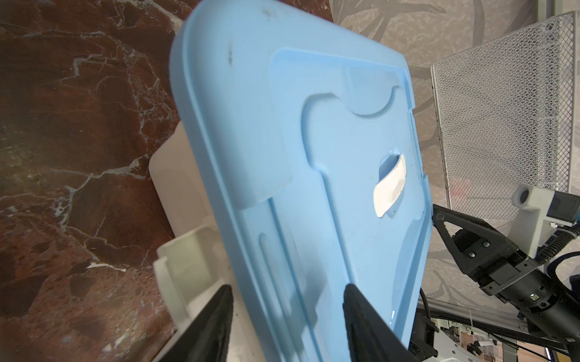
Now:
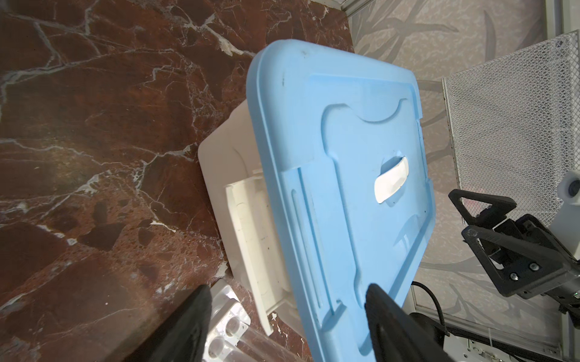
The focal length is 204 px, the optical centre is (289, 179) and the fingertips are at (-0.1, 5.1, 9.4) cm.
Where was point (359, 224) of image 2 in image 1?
[358, 254]
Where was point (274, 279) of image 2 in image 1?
[247, 350]
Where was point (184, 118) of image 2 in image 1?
[128, 124]
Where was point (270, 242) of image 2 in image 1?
[238, 308]
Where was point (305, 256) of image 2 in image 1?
[287, 331]
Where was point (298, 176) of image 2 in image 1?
[269, 210]
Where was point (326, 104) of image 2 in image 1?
[307, 94]
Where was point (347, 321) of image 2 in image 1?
out of view
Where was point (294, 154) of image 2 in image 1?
[258, 180]
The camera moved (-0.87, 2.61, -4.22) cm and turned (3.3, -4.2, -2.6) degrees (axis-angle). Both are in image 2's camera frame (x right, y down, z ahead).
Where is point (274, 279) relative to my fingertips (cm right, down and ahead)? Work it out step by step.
Same point in image 1: (247, 350)
Lens distortion: small
Without the rotation = (247, 350) rotated by (-3.3, 4.2, 2.6) degrees = (252, 367)
Shift in y = 367 − 279 = 88 px
Pixels from centre = 367 − 179 = 188 px
Depth = (focal length × move down − pixels from centre × move ahead) ÷ shift = (204 × 2.61 − 188 × (-4.22)) ÷ 88 = (532.44 − (-793.36)) ÷ 88 = 1325.8 ÷ 88 = 15.1 cm
Right of the camera ≈ -1.1 cm
Down from the camera ≈ 6.9 cm
Offset = (right, down, depth) − fingertips = (-1.1, 6.9, 15.1) − (-0.1, 5.1, 9.4) = (-1.0, 1.8, 5.7) cm
Between the fingers? no
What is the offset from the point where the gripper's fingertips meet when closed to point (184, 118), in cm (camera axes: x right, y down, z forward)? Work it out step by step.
Same point in image 1: (128, 124)
Lens distortion: small
Without the rotation = (128, 124) rotated by (-3.3, 4.2, 2.6) degrees = (155, 132)
Shift in x = 155 − 184 = -29 px
Pixels from centre = 155 − 289 = -134 px
Depth = (focal length × move right − pixels from centre × move ahead) ÷ shift = (204 × (-0.87) − (-134) × (-4.22)) ÷ (-29) = (-177.48 − 565.48) ÷ (-29) = -742.96 ÷ (-29) = 25.6 cm
Right of the camera ≈ -13.1 cm
Down from the camera ≈ -7.3 cm
Offset = (right, down, depth) − fingertips = (-13.1, -7.3, 25.6) − (-0.1, 5.1, 9.4) = (-13.0, -12.4, 16.2) cm
Between the fingers? no
